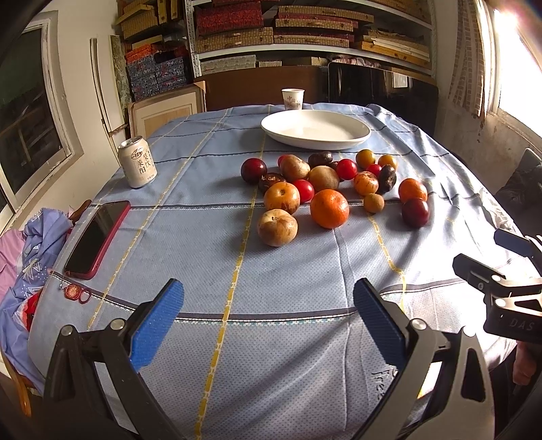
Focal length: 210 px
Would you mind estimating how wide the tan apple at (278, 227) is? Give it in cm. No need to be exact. 4 centimeters.
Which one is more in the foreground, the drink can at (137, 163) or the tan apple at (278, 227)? The tan apple.
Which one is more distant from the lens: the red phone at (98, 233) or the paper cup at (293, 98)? The paper cup.
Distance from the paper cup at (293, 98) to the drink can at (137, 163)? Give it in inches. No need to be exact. 20 inches.
